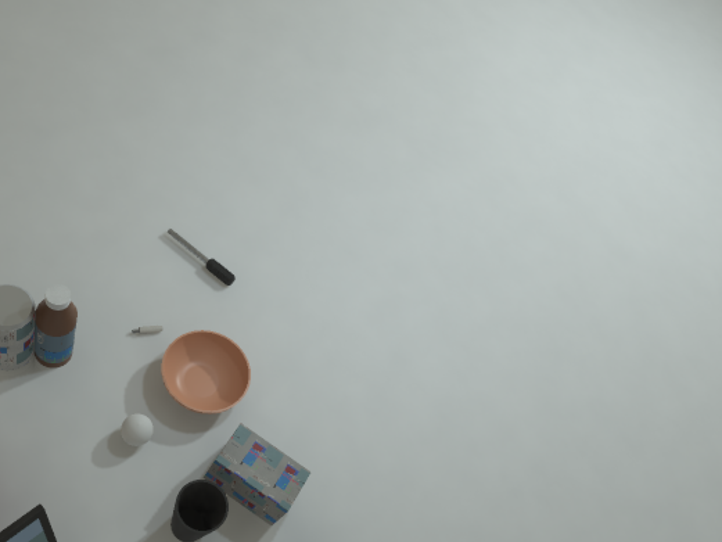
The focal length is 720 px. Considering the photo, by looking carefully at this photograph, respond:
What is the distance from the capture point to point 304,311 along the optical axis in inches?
45.99

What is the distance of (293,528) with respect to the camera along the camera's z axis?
961mm

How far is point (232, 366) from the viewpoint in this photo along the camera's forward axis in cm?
104.4

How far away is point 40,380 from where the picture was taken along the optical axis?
0.93 meters

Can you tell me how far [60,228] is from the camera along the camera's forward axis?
1074 millimetres

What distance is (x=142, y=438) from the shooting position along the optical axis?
0.91 m

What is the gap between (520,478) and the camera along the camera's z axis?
3.787ft

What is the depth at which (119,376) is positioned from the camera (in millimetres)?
982

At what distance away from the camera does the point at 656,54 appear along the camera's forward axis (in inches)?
82.25
